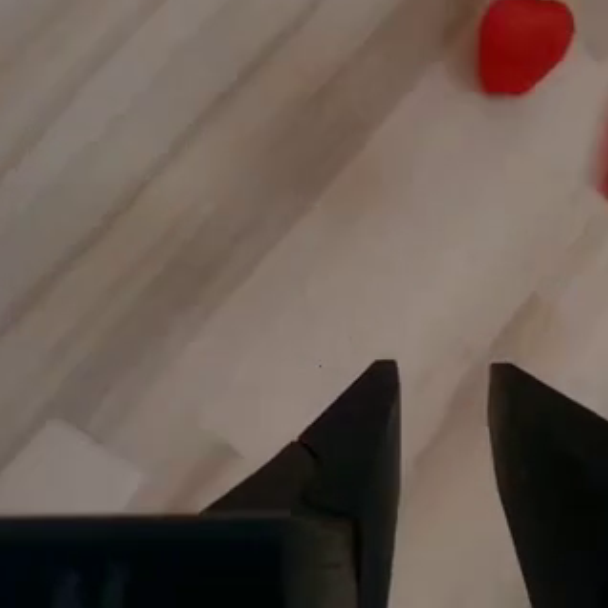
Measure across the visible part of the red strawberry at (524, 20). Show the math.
Physical span ~ 3.6 cm
Edge pixels: (493, 2), (567, 47)
Span in the image = sqrt((567 - 493)**2 + (47 - 2)**2) = 87 px
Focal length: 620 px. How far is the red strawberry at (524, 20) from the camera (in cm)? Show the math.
Depth = focal length * physical span / span in the image = 620 * 3.6 / 87 = 25.7 cm
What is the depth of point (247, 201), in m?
0.239
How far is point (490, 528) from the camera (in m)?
0.310
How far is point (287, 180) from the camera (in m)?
0.245
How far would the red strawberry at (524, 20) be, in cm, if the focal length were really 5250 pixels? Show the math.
Depth = focal length * physical span / span in the image = 5250 * 3.6 / 87 = 217.2 cm
